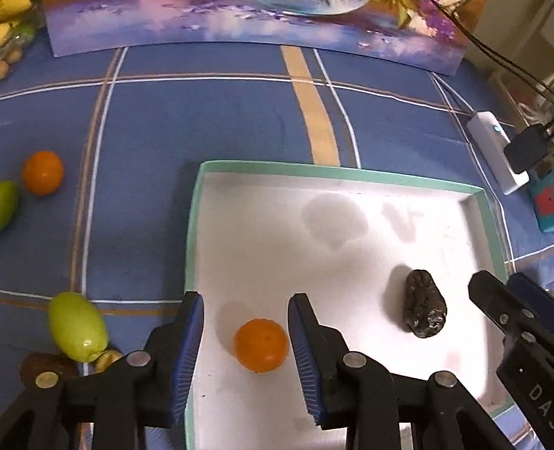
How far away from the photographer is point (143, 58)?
0.953 feet

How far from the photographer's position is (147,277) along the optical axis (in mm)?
210

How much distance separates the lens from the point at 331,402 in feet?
0.21

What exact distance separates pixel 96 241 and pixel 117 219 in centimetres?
2.4

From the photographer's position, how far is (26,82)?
9.79 inches

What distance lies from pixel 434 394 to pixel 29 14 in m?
0.51

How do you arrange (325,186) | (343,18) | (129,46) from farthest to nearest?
(343,18)
(129,46)
(325,186)

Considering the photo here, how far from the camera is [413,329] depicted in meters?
0.22

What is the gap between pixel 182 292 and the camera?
8.34 inches

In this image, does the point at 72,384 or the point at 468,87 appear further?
the point at 468,87

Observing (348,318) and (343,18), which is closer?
(348,318)

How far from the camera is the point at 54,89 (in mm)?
251

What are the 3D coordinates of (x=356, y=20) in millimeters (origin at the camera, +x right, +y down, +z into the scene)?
(108, -256, 324)

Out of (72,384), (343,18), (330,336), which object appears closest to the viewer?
(72,384)

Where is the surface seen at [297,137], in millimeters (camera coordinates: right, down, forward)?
(20, -80, 278)

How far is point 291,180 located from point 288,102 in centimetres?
9.8

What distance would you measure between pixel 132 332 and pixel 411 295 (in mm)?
213

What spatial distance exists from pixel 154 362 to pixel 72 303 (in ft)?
0.44

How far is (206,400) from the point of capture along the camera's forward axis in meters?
0.18

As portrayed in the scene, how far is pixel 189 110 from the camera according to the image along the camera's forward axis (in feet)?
0.89

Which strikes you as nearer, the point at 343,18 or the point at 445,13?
the point at 445,13

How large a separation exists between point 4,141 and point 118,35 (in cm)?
18.0

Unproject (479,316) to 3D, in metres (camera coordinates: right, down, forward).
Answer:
(0.207, 0.092, 0.255)
